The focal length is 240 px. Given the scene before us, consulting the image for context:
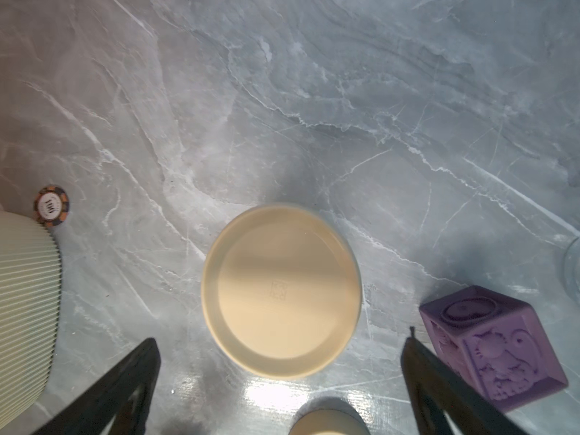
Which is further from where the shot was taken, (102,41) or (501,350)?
(102,41)

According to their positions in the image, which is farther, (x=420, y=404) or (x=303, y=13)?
(x=303, y=13)

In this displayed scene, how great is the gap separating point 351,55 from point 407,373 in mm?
247

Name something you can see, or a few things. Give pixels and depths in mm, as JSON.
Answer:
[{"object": "beige lid", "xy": [280, 291], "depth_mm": 123}, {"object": "small chip", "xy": [51, 206], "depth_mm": 251}]

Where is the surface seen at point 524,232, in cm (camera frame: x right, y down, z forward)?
(20.6, 1.2, 22.5)

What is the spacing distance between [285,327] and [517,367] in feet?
0.555

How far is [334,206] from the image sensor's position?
23.5cm

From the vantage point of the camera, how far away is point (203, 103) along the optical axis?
0.802 feet

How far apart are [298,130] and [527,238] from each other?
0.732 feet

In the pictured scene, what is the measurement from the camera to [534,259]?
0.734 ft

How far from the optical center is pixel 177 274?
243 millimetres

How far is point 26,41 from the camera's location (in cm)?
25.8

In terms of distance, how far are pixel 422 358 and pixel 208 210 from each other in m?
0.208

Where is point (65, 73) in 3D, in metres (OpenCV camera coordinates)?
(-0.248, -0.148, 0.254)

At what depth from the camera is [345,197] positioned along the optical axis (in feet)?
0.768

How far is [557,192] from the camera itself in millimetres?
224

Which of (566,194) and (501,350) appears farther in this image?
(566,194)

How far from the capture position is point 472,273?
8.91 inches
